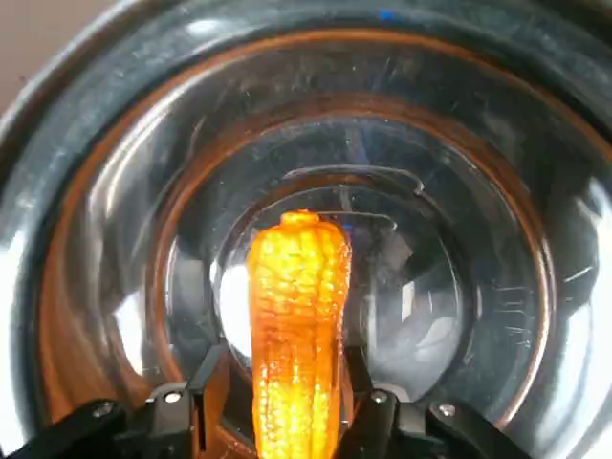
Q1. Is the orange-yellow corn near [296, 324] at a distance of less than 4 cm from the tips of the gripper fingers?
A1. yes

